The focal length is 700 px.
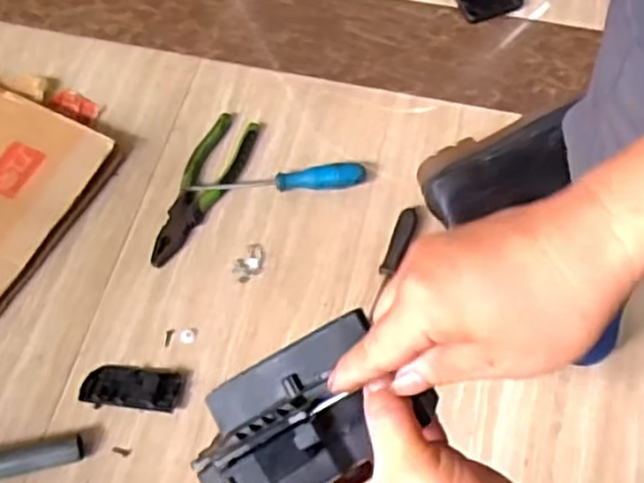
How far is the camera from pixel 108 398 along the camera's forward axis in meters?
0.687

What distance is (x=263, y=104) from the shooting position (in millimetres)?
846

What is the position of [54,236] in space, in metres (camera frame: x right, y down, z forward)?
(-0.288, -0.006, 0.759)

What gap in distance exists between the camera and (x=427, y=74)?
33.71 inches

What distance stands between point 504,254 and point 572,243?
0.026 m

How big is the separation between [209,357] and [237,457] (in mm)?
374

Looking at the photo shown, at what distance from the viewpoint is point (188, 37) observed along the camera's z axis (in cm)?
89.0

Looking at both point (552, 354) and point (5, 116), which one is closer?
point (552, 354)

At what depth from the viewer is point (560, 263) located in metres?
0.272

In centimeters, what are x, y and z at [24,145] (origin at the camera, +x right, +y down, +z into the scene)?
(-33.8, -10.9, 79.9)

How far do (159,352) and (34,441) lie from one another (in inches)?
5.58

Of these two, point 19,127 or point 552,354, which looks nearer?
point 552,354

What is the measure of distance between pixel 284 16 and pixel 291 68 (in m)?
0.084

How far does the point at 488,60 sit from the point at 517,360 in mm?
655

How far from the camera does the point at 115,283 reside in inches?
29.50

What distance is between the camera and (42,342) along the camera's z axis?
72.3 centimetres

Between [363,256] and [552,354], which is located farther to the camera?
[363,256]

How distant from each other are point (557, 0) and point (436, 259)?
759 mm

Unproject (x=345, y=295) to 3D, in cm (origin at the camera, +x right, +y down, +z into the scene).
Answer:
(2.5, 5.6, 72.8)

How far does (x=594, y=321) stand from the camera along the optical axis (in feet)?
0.918

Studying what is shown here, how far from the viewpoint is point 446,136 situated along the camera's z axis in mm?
823

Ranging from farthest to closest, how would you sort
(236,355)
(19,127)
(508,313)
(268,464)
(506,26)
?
(506,26)
(19,127)
(236,355)
(268,464)
(508,313)

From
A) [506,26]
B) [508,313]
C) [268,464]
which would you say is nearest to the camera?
[508,313]
